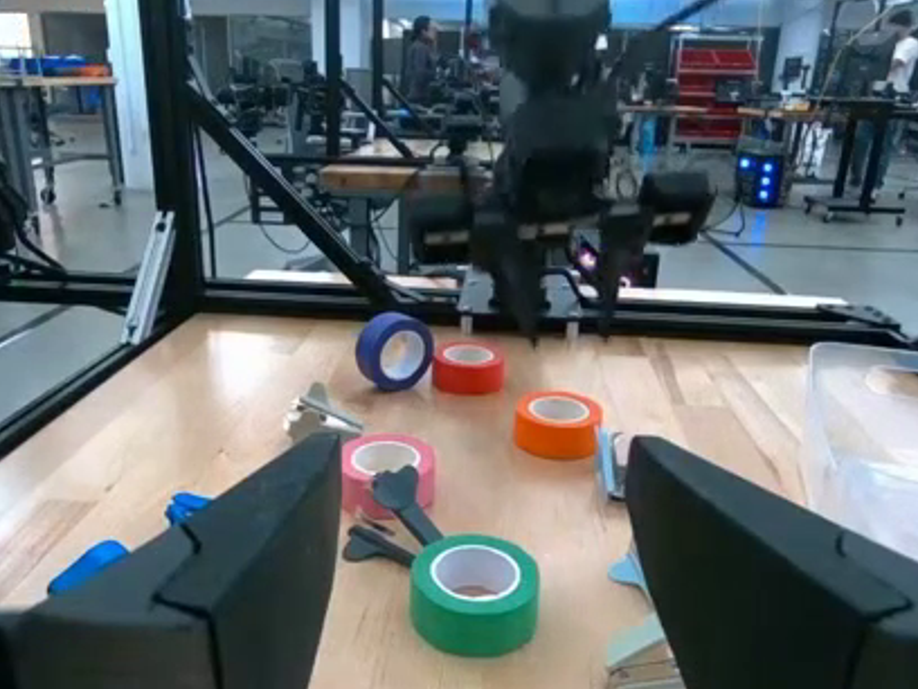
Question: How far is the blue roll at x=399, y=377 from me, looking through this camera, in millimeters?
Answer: Its depth is about 596mm.

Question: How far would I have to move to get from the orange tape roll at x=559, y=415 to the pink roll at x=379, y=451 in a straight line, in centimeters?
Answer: I'd say 13.9cm.

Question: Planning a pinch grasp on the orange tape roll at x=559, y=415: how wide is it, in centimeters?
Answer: Close to 5.5cm.

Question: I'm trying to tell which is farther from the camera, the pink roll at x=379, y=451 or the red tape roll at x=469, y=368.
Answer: Farther: the red tape roll

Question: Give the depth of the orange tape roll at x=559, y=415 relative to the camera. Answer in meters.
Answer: Approximately 0.521m.

